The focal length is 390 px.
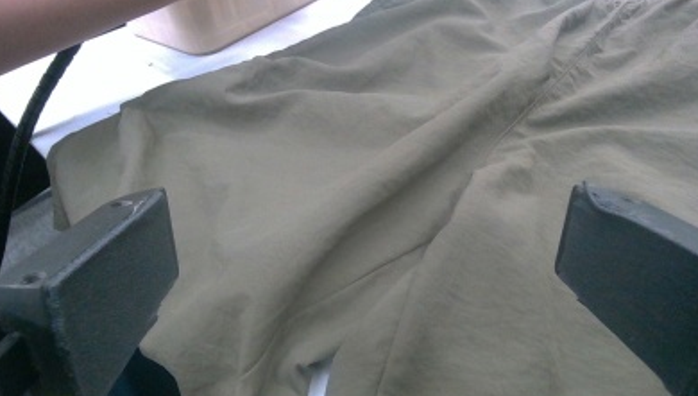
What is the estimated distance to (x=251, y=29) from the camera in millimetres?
414

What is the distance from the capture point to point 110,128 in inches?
12.12

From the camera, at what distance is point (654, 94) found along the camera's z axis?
0.832ft

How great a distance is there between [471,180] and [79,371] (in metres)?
0.170

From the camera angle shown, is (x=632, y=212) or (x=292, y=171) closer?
(x=632, y=212)

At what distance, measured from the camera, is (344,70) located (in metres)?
0.314

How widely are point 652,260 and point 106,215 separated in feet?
0.334

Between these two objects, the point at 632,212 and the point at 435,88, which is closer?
the point at 632,212

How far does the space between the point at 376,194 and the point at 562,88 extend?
0.555 ft

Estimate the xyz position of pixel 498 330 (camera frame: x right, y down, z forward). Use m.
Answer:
(0.059, 0.052, 0.155)

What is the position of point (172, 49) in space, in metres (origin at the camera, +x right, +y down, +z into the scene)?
(-0.190, -0.160, 0.413)

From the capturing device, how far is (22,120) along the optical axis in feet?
1.071

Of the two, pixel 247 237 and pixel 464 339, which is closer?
pixel 464 339

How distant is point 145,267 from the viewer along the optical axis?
3.08 inches

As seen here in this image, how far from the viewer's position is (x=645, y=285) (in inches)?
2.76

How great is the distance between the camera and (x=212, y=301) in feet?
0.591

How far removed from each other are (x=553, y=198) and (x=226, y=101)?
9.45 inches
